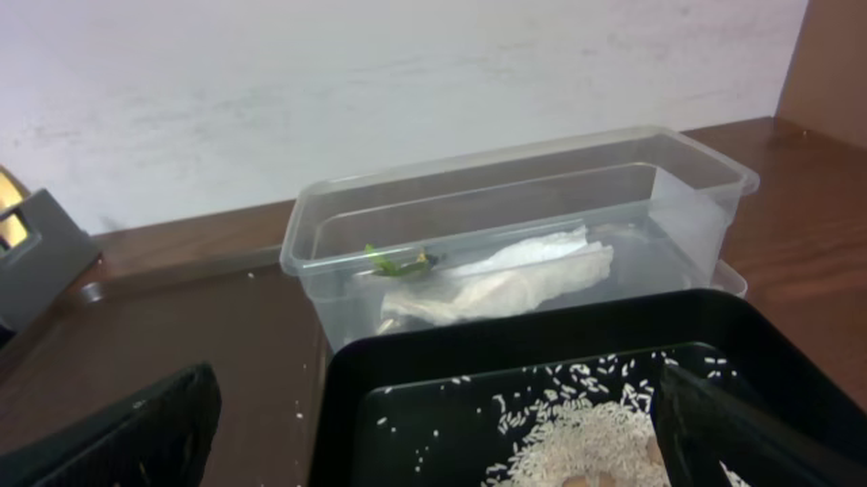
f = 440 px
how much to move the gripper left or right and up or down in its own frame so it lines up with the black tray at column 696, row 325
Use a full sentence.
The sideways and vertical offset from the gripper's axis to the black tray at column 696, row 325 is 181 millimetres right and 105 millimetres down.
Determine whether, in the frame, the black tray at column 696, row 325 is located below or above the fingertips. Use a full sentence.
The black tray at column 696, row 325 appears above the fingertips in the frame.
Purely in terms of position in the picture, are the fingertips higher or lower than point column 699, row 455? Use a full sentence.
In the picture, the fingertips appear higher than point column 699, row 455.
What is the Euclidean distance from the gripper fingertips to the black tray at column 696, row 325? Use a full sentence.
From the fingertips, the distance to the black tray at column 696, row 325 comes to 274 millimetres.
